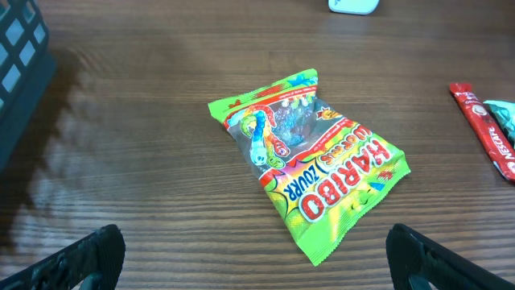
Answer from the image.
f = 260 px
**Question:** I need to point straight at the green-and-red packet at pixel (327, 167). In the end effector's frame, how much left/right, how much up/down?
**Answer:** right 6.5 cm; down 5.1 cm

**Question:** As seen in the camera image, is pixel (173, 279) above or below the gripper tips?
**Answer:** below

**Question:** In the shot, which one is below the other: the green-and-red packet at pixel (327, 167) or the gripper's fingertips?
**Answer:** the gripper's fingertips

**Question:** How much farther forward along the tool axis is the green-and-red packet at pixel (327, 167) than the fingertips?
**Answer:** roughly 13.5 cm

